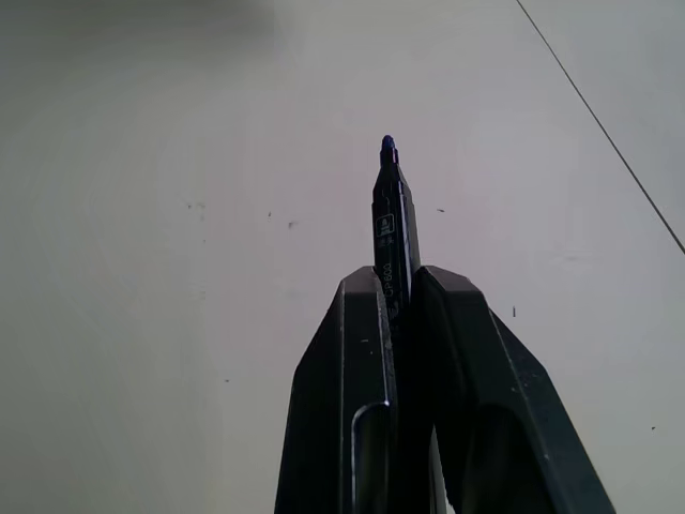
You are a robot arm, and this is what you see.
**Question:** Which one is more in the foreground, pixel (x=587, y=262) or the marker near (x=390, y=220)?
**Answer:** marker near (x=390, y=220)

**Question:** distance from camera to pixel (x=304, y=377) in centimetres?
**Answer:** 6

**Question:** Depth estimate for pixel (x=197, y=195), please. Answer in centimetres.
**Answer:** 22

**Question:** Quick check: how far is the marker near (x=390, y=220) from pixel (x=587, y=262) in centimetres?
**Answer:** 18

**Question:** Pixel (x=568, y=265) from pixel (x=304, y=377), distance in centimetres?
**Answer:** 21

